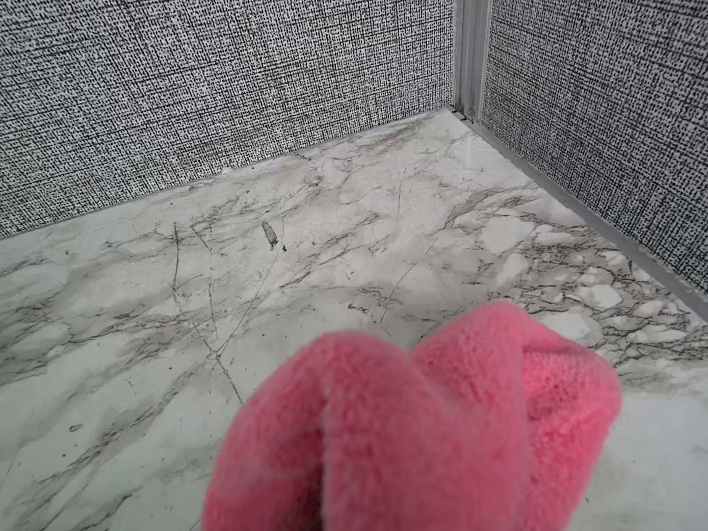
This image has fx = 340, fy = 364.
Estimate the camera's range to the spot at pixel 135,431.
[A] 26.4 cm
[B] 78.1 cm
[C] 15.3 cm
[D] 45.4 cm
A
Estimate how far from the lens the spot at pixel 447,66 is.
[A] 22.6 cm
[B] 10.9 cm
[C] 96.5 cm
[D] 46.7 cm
D
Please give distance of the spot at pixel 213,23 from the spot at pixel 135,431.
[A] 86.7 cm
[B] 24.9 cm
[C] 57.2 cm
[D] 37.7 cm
D
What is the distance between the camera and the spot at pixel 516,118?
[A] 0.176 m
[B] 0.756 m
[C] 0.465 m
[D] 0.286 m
C
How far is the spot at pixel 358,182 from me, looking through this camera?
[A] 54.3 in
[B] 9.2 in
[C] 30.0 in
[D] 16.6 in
D
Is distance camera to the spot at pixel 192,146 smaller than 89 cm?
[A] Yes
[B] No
A
